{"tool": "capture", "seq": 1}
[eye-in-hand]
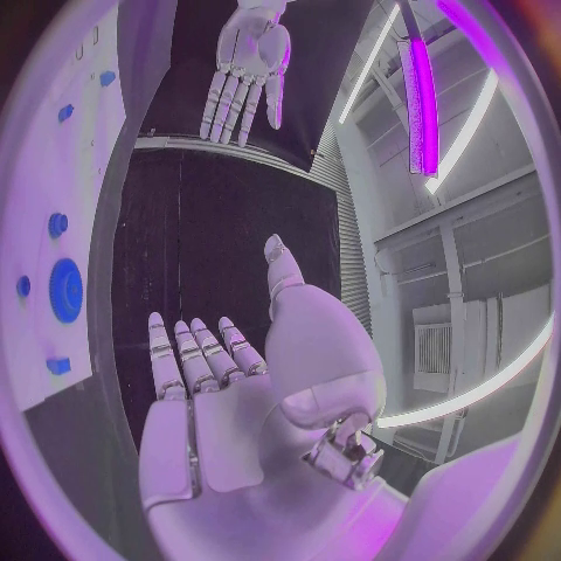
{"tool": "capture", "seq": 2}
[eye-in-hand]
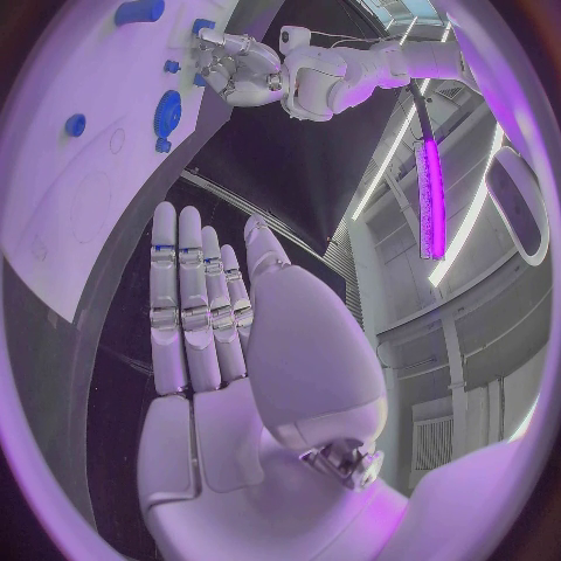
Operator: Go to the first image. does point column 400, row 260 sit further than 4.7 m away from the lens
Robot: nope
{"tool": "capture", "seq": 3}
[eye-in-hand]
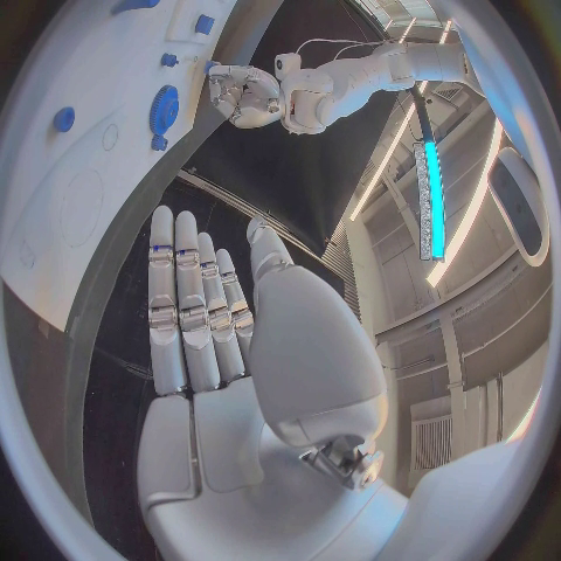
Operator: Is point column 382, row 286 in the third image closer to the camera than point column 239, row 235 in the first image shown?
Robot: nope
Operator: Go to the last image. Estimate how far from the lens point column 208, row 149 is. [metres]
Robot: roughly 0.86 m
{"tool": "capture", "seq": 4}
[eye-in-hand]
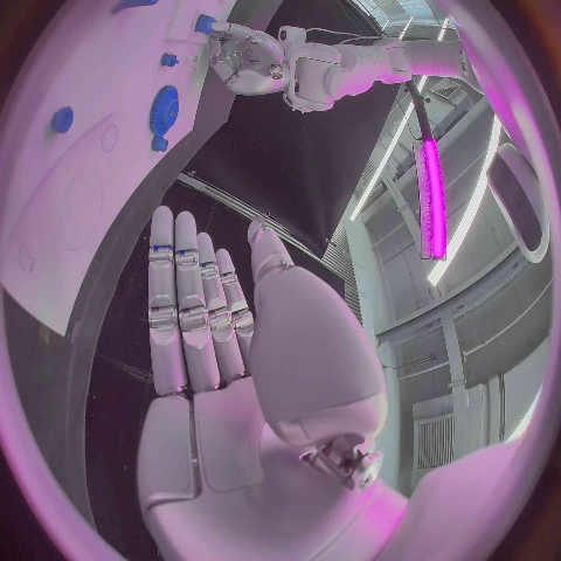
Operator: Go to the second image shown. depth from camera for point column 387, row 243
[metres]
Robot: roughly 2.55 m
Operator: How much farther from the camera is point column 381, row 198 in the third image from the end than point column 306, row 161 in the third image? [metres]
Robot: 1.60 m
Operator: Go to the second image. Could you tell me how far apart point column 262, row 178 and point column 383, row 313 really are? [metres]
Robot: roughly 2.11 m
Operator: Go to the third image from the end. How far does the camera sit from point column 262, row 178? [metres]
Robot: roughly 1.06 m
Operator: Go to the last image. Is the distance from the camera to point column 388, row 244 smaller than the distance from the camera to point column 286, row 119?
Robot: nope
